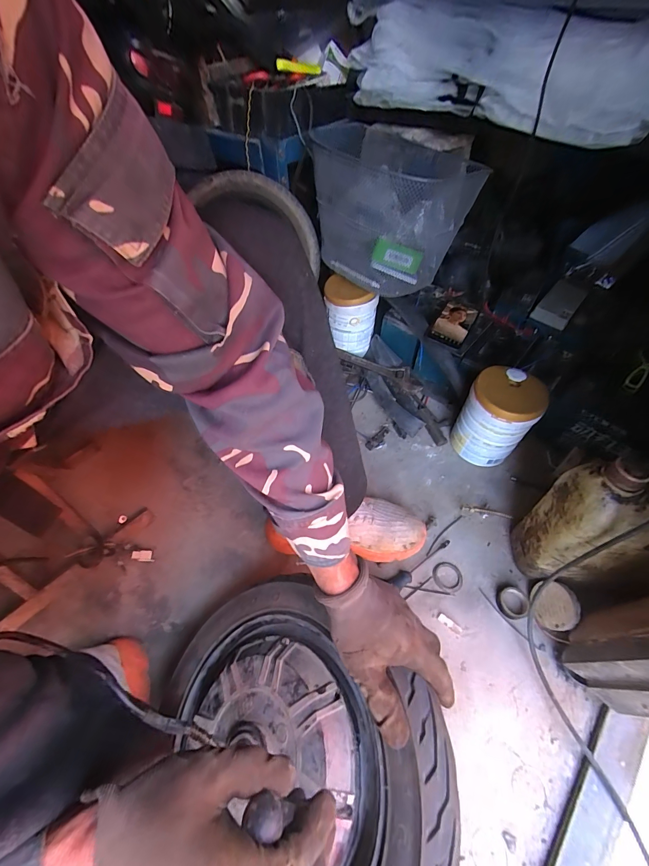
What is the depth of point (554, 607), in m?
0.53
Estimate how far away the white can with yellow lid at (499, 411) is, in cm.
69.0
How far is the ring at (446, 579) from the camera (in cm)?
60.3
